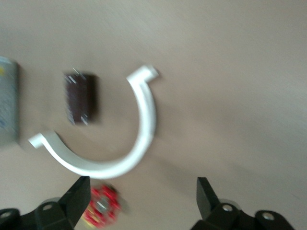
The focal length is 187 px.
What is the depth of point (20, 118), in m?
0.28
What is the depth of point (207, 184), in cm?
13.6
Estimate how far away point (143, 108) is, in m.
0.20
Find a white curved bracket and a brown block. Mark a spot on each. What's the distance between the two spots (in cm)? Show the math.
White curved bracket: at (142, 145), depth ≈ 21.5 cm
Brown block: at (80, 96), depth ≈ 21.9 cm
Offset across the image ≈ 9.3 cm
Depth offset = 21.9 - 21.5 = 0.4 cm
Distance = √(offset across the image² + depth offset²) = √(9.3² + 0.4²) = 9.3 cm
